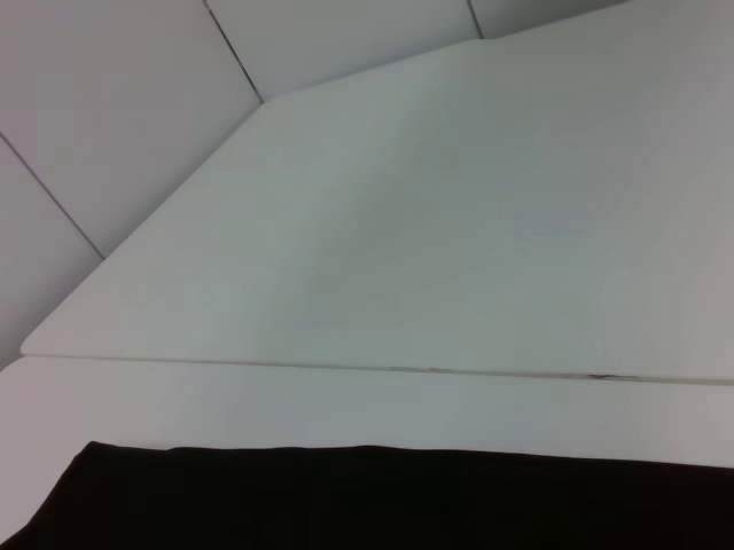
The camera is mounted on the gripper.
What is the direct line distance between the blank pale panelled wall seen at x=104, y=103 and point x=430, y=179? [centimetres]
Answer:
52.3 centimetres.
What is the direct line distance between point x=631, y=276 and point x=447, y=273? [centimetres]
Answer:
14.6 centimetres.
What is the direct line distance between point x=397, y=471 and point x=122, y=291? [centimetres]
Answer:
52.5 centimetres.
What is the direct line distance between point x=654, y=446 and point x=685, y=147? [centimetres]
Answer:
29.0 centimetres.
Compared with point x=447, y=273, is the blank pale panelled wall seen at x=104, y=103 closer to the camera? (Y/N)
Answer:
N.
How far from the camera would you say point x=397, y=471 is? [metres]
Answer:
0.412 metres.
